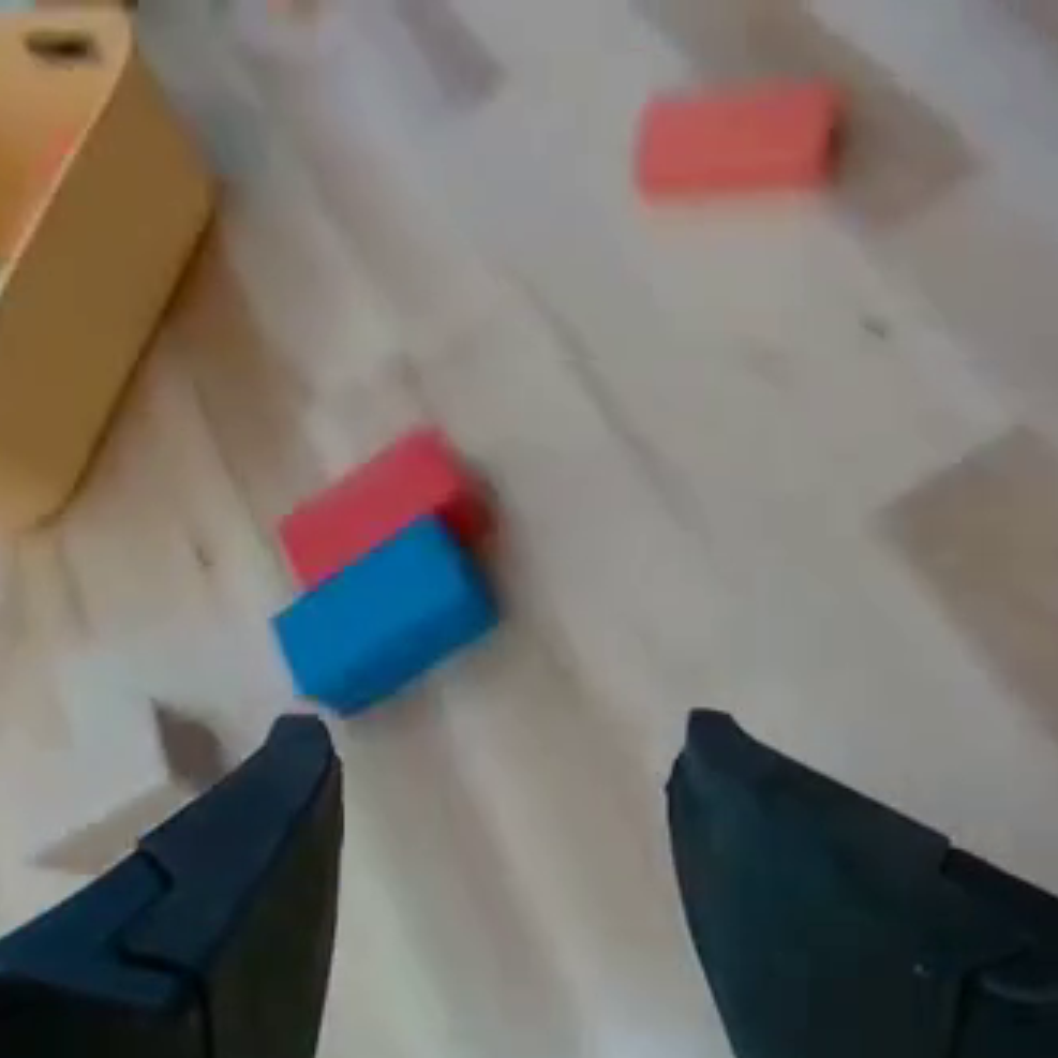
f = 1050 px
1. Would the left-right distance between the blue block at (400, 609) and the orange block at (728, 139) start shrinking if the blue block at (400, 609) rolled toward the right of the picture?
Yes.
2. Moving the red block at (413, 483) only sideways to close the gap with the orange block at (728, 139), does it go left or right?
Right.
